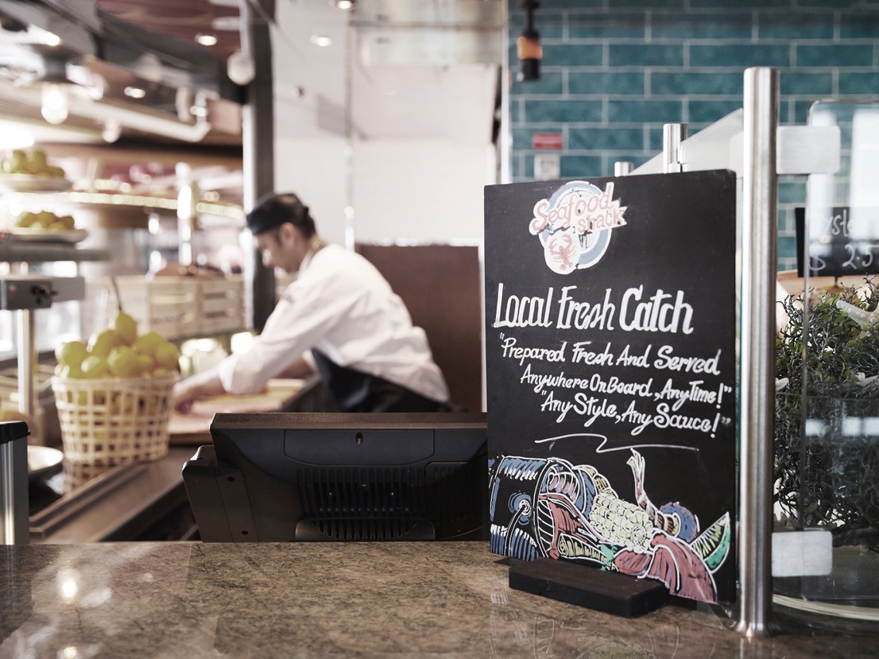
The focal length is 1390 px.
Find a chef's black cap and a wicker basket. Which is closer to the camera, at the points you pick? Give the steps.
Chef's black cap: at (276, 212), depth ≈ 476.5 cm
Wicker basket: at (114, 419), depth ≈ 326.6 cm
Depths: 326.6 < 476.5
Closer: wicker basket
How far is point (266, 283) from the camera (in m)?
5.946
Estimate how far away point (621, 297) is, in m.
1.988
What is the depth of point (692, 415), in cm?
195.0
